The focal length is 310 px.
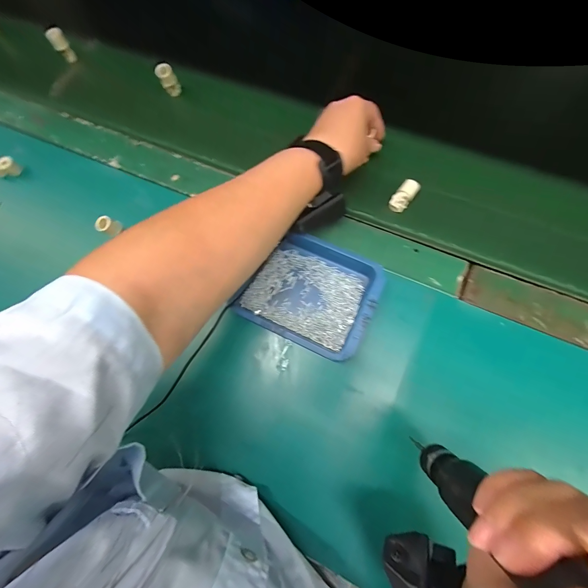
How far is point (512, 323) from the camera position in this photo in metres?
0.344

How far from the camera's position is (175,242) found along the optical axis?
21.8cm

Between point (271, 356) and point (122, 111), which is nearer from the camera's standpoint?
point (271, 356)

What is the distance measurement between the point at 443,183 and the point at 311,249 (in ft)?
0.716

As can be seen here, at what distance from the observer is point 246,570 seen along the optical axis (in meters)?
0.196

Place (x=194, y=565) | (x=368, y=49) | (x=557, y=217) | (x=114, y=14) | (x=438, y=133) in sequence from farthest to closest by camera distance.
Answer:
(x=114, y=14)
(x=438, y=133)
(x=368, y=49)
(x=557, y=217)
(x=194, y=565)

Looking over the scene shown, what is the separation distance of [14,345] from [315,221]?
0.892 feet

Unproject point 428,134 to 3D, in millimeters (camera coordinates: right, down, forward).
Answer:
(236, -279, 534)

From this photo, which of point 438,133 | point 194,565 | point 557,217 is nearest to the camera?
point 194,565

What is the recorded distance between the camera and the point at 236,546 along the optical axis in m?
0.209

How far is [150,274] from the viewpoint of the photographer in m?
0.206

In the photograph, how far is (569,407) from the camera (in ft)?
1.094

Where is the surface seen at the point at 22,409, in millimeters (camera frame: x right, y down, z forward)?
(-124, 53, 140)

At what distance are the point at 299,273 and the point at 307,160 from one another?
130mm

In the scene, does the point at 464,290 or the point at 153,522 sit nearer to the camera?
the point at 153,522

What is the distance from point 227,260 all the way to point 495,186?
0.393 m

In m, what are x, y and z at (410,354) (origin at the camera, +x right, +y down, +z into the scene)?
(0.134, 0.070, 0.354)

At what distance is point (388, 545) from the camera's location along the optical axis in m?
0.205

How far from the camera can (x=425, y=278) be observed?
14.17 inches

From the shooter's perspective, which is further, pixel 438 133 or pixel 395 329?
pixel 438 133

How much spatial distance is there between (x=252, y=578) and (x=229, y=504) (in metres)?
0.094

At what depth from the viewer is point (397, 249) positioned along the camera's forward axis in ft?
1.220

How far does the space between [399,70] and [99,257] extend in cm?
51.5
